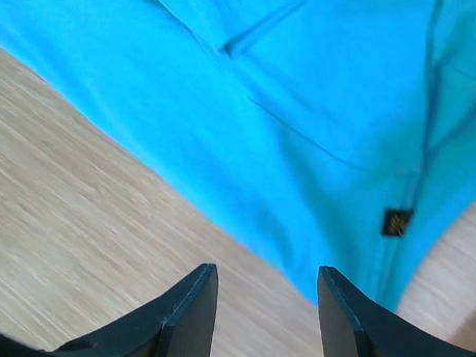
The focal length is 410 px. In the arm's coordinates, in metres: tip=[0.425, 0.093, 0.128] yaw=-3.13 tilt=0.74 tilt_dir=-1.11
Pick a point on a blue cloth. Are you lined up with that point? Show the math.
Blue cloth: at (305, 105)
Where the gripper would land if lowered vertically: (333, 219)
Offset right in the image ≈ -0.019 m
Offset up in the image ≈ 0.066 m
Image right, in the arm's axes = (cos(yaw), sin(yaw)) = (cos(-3.13), sin(-3.13)) = (-1.000, -0.012)
Image up, in the arm's axes = (-sin(yaw), cos(yaw)) = (0.012, -1.000)
Move = offset right × image right + offset up × image up = -0.019 × (-1.000, -0.012) + 0.066 × (0.012, -1.000) = (0.020, -0.066) m
Target = tip + move = (0.425, 0.093) + (0.020, -0.066) = (0.445, 0.027) m
Distance to move = √(0.020² + (-0.066)²) = 0.069 m
Lined up (within 0.02 m)? 0.069 ≥ 0.02, so no
